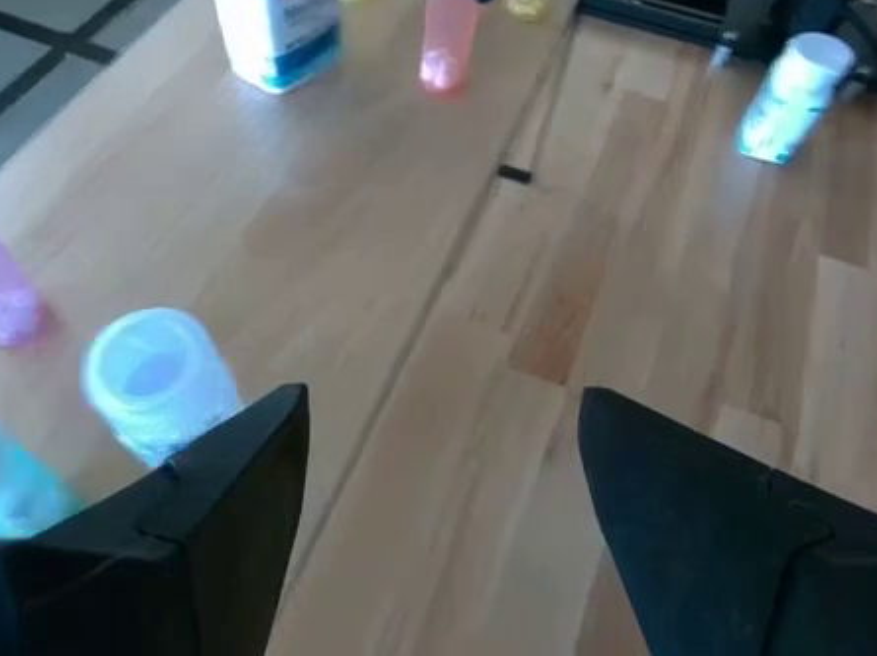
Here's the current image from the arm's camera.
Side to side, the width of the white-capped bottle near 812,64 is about 4.6 centimetres.
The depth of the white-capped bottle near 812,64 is 42.6 centimetres.
